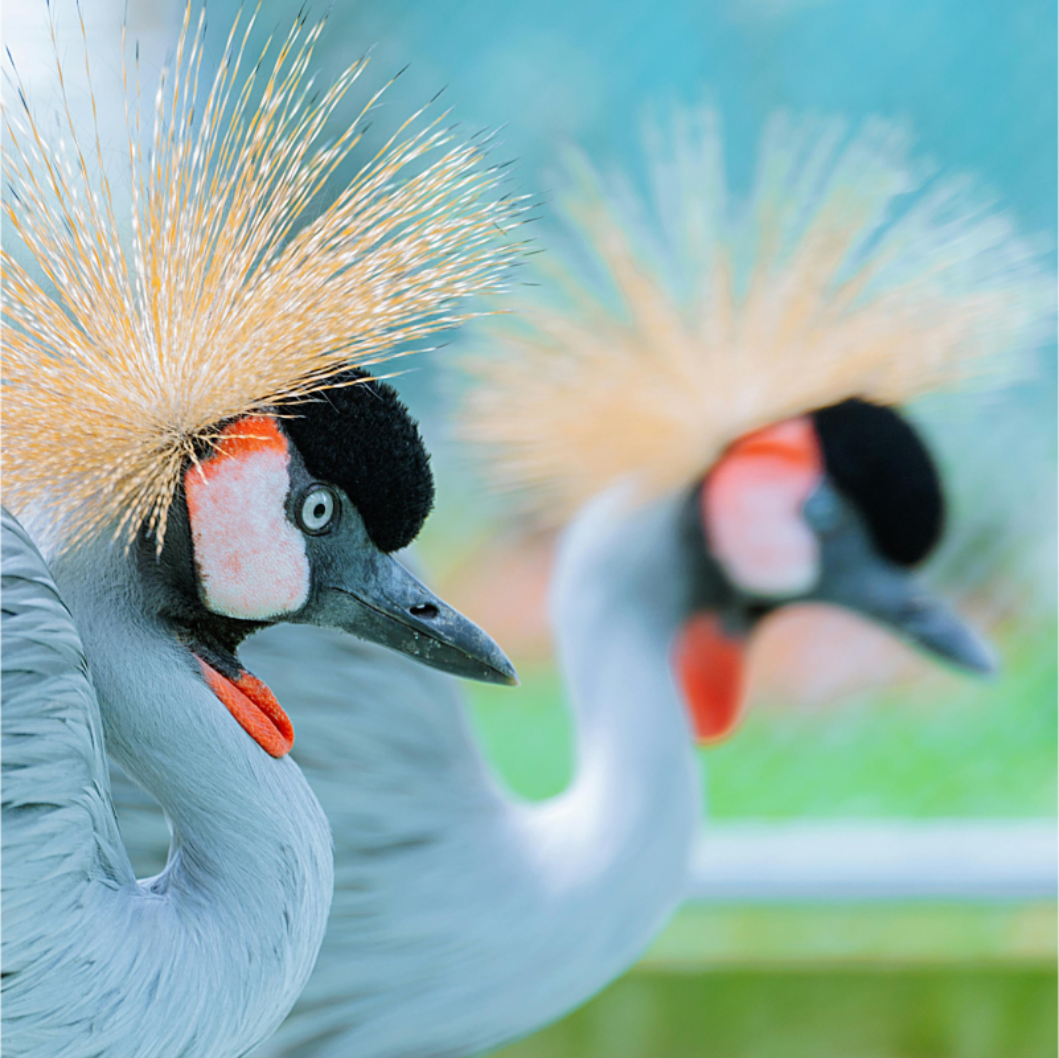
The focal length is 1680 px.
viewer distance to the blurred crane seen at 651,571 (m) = 0.555
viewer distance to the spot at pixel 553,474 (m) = 0.579
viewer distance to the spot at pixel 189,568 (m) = 0.350
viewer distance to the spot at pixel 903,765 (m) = 0.733
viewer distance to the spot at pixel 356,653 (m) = 0.486
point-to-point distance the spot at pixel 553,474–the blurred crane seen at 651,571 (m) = 0.052
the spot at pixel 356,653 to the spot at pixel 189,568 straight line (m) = 0.141
